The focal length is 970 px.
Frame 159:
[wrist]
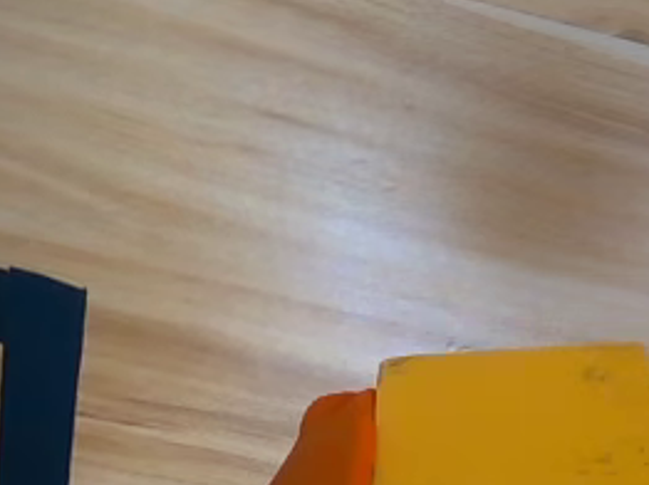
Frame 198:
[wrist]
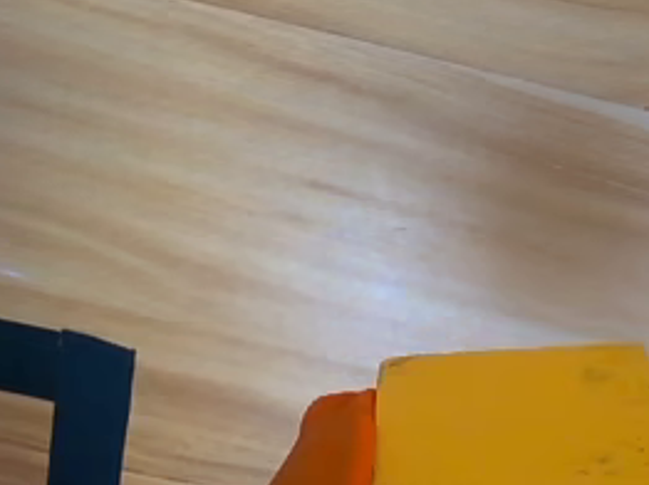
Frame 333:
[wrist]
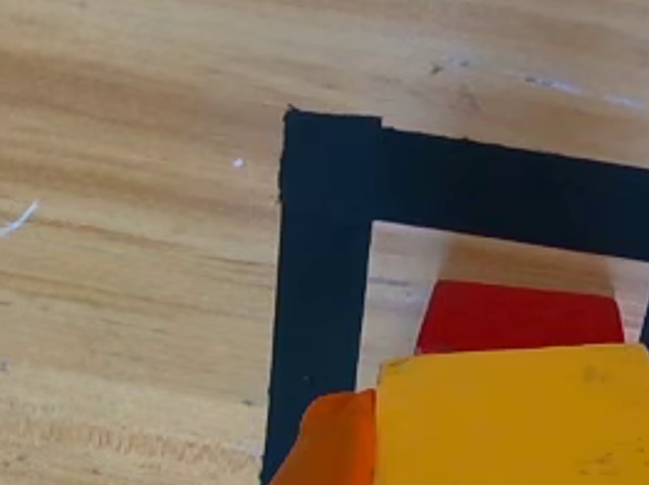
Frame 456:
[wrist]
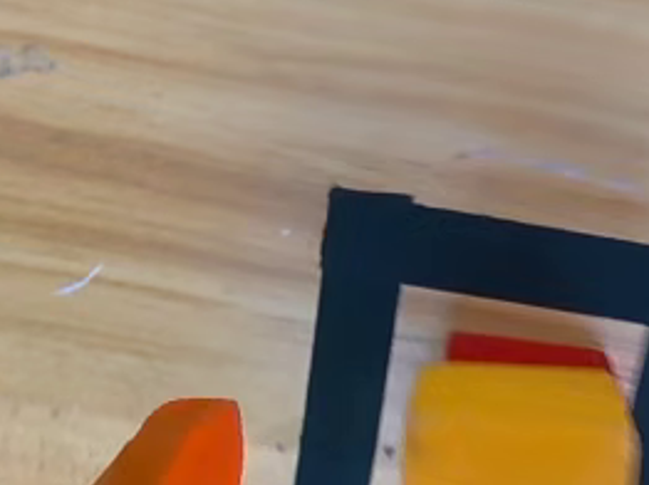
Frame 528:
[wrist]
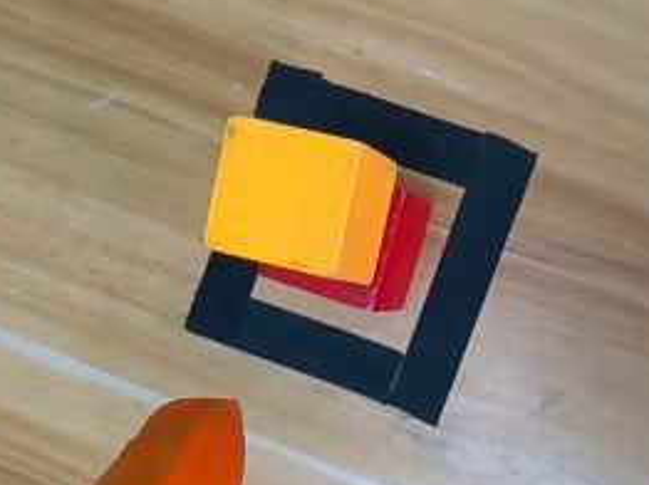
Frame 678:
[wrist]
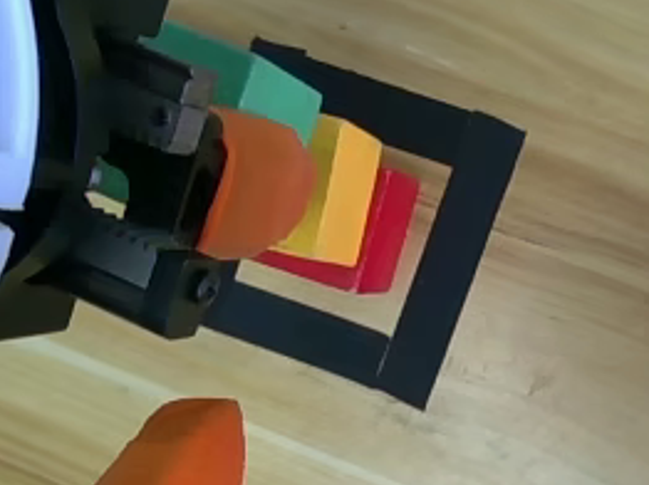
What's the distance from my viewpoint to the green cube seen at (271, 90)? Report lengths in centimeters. 23.0 cm
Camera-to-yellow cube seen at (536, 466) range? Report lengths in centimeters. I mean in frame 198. 11.2 cm
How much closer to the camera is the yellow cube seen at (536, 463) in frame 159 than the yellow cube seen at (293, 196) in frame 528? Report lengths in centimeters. 16.4 cm
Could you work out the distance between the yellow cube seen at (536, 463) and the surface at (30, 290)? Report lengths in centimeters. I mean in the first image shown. 17.5 cm
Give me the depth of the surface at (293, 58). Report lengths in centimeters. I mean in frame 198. 23.9 cm
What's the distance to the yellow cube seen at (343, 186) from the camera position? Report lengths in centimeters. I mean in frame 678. 27.3 cm
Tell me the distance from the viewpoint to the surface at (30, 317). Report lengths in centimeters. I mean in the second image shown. 26.5 cm
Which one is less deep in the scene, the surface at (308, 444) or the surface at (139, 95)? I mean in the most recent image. The surface at (139, 95)
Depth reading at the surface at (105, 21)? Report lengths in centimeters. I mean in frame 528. 39.0 cm
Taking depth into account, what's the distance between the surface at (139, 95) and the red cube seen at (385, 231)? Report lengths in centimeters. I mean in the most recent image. 15.7 cm
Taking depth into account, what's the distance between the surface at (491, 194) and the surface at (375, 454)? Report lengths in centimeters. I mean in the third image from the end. 7.4 cm
